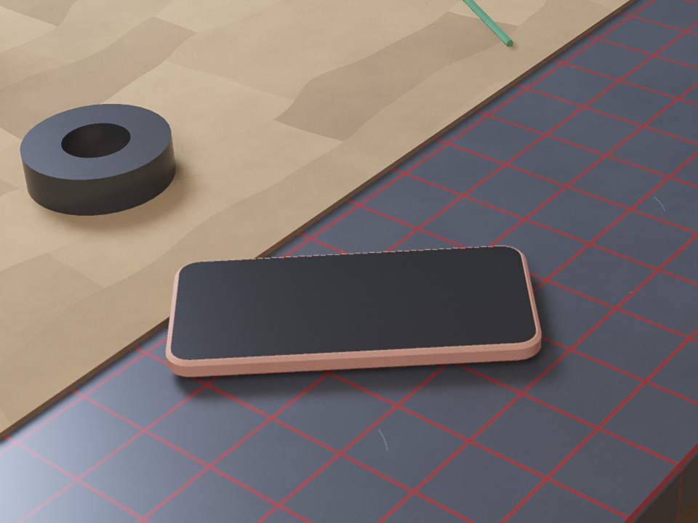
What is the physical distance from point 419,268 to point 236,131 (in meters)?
0.159

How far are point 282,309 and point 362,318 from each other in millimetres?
33

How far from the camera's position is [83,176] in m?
0.689

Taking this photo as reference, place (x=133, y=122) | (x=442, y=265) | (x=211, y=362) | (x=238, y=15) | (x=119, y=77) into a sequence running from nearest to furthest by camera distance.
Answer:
(x=211, y=362) < (x=442, y=265) < (x=133, y=122) < (x=119, y=77) < (x=238, y=15)

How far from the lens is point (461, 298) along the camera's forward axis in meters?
0.619

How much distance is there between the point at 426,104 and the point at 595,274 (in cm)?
16.1

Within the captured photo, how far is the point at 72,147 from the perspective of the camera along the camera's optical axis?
28.66 inches

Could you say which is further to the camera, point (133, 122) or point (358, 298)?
point (133, 122)

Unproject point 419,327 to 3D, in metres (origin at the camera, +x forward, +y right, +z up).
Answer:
(0.604, 0.027, -0.026)

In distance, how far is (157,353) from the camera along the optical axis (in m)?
0.617

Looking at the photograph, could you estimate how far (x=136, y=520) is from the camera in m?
0.539

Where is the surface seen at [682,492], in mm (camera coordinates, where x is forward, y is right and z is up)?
(558, 120, -83)

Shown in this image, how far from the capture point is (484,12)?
0.842 m

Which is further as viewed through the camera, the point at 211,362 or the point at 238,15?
the point at 238,15

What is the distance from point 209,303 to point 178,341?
1.04 inches

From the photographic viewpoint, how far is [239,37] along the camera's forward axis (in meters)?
0.840

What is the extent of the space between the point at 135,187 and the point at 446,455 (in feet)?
0.711

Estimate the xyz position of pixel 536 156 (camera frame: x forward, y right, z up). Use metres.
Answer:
(0.728, 0.088, 0.049)

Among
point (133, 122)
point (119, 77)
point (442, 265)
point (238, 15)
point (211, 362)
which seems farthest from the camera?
point (238, 15)

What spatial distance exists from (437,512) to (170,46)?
0.382 m

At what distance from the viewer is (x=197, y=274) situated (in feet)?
2.103

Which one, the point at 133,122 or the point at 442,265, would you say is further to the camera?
the point at 133,122

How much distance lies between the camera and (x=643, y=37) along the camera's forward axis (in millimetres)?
824
